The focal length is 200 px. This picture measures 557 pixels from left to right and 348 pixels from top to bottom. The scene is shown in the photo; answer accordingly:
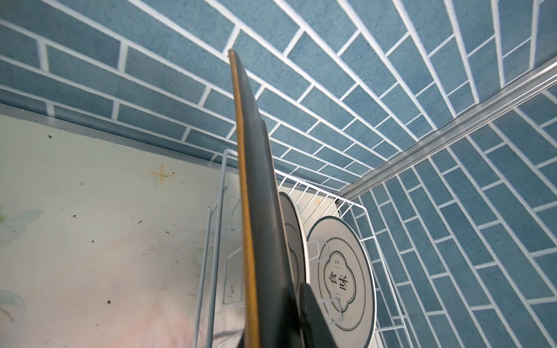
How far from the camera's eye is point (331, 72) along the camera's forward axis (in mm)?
290

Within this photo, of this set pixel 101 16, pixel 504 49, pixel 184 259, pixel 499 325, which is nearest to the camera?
pixel 101 16

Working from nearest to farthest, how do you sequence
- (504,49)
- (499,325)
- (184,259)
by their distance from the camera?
(184,259) < (504,49) < (499,325)

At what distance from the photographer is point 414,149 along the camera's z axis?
509mm

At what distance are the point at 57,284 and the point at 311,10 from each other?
0.372 metres

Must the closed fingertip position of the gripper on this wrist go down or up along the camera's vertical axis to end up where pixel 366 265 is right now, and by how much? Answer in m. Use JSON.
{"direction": "down", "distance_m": 0.050}

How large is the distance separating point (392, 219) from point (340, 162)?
21.0 cm

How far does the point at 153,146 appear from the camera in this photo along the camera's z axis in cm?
32.7

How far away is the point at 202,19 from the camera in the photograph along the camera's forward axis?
21.0 cm

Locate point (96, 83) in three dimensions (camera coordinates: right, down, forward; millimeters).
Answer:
(-229, -114, 241)

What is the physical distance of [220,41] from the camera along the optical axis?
0.230 meters

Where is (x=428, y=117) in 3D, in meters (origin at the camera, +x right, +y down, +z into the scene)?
(0.314, -0.132, 0.425)

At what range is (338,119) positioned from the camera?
1.224 ft

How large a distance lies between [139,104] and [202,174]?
12.9cm

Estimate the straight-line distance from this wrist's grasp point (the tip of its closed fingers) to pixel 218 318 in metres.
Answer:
0.219

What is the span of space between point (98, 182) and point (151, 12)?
0.639ft

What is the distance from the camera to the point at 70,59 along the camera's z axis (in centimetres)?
21.7

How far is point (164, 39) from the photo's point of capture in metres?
0.218

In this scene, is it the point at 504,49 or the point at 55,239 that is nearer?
the point at 55,239

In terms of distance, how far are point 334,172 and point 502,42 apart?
0.357m

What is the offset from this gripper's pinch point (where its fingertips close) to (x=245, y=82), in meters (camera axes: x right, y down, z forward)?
(-0.018, -0.097, 0.004)

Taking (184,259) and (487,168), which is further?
(487,168)

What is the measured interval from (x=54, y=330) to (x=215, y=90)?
0.287 m

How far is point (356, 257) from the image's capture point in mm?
270

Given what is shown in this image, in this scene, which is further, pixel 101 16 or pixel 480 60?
pixel 480 60

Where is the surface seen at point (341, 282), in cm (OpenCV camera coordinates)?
(8.8, 14.1, 29.4)

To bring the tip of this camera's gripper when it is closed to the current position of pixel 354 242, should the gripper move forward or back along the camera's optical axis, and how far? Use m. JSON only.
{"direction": "forward", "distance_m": 0.184}
